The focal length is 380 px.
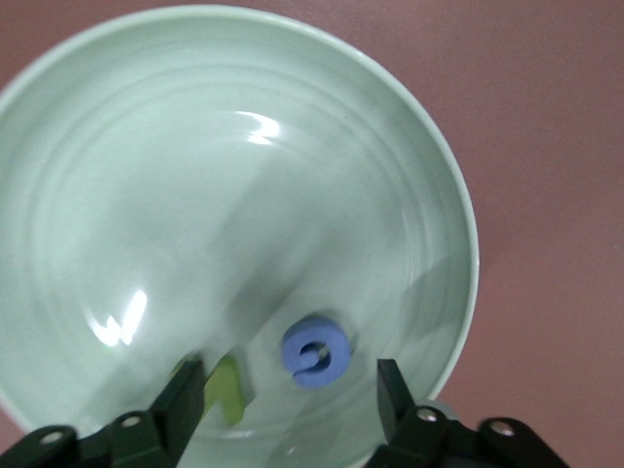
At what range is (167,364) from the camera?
0.173m

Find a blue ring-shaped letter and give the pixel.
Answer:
(314, 352)

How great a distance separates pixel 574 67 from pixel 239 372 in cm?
19.8

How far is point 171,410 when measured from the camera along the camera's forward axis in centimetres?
11.9

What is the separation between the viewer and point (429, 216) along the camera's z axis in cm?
15.4

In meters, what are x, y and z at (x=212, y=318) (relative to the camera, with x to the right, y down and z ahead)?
(-0.046, 0.037, 0.170)

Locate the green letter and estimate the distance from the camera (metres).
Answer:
(226, 389), 0.171 metres

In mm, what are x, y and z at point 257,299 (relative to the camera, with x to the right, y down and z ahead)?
(-25, 29, 170)

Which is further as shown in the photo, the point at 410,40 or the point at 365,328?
the point at 365,328

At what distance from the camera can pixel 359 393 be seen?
17.7 centimetres

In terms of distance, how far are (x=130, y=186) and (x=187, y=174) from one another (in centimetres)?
2.4

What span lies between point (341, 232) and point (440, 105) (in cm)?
6.7

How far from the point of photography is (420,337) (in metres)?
0.166

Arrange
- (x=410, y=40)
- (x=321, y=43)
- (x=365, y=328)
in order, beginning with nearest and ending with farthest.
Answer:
(x=321, y=43)
(x=410, y=40)
(x=365, y=328)

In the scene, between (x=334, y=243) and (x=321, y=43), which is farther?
(x=334, y=243)

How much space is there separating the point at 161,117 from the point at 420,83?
0.346ft

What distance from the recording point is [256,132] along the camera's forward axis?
152 millimetres

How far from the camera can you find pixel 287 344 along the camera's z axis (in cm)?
17.0

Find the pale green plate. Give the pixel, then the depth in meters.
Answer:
[196, 175], 0.155 meters

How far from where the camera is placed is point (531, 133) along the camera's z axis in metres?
0.162
